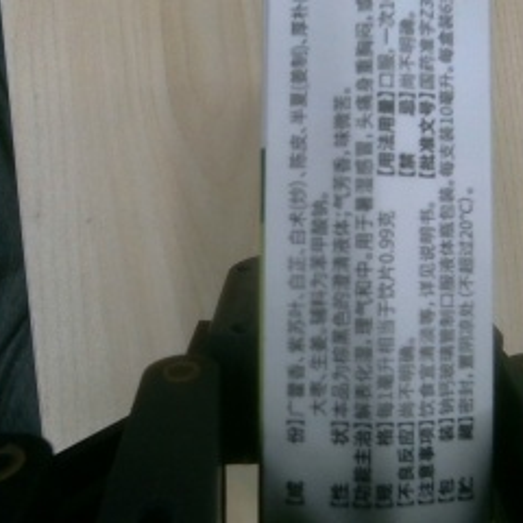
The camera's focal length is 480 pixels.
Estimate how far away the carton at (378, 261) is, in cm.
6.9
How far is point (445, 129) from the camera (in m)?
0.068
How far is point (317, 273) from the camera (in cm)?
6.6
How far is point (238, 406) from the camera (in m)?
0.077
